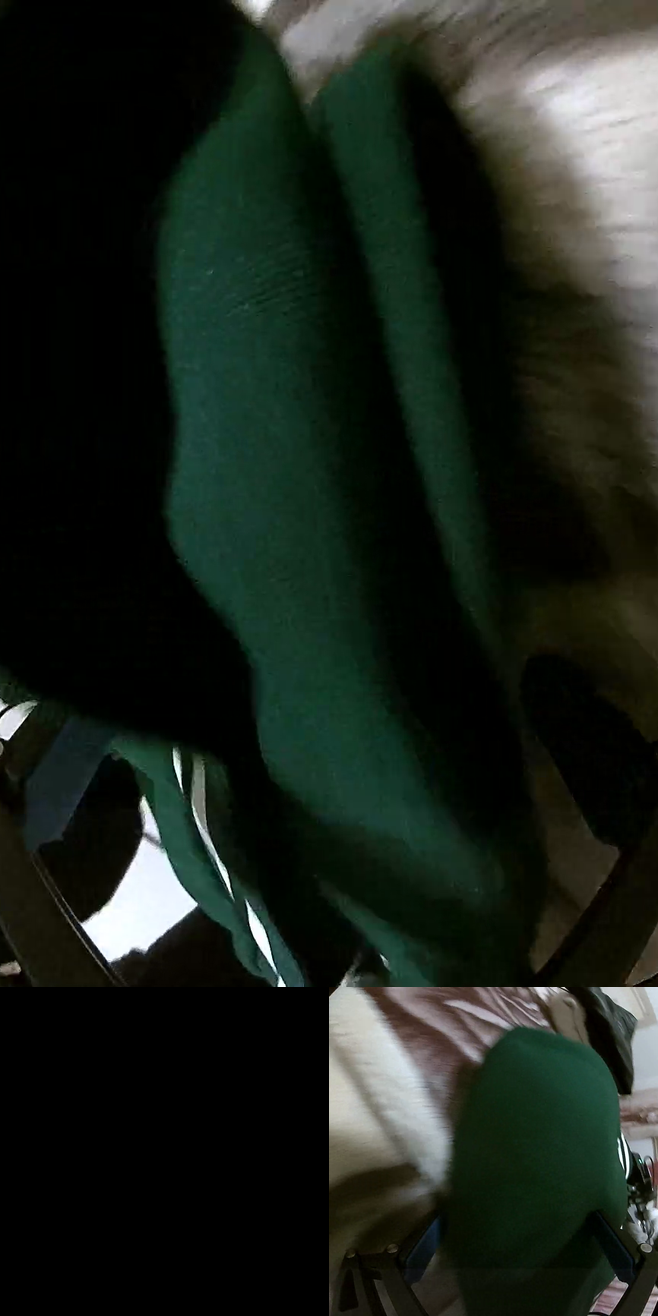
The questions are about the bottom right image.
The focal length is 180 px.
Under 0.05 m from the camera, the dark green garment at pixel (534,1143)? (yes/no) No.
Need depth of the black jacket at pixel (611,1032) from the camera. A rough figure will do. About 0.22 m from the camera.
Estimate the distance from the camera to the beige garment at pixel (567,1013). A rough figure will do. Looks like 0.23 m.
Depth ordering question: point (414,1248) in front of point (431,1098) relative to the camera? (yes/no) Yes.
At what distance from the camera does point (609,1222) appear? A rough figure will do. Roughly 0.08 m.
